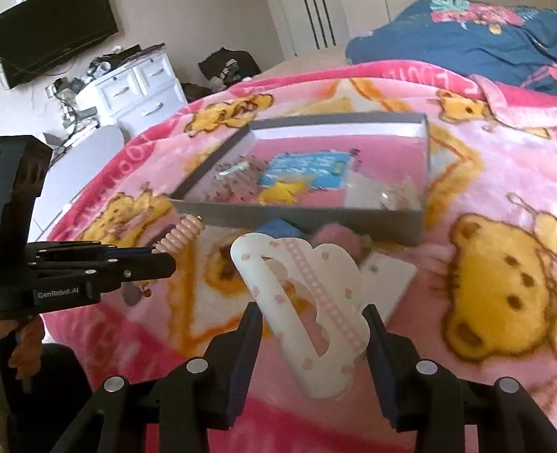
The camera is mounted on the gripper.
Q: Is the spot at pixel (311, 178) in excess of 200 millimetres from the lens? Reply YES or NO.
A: YES.
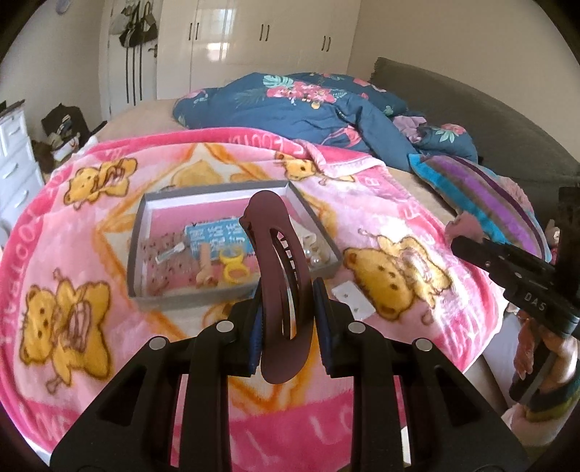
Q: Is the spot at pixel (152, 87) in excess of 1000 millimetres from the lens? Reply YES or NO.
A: YES.
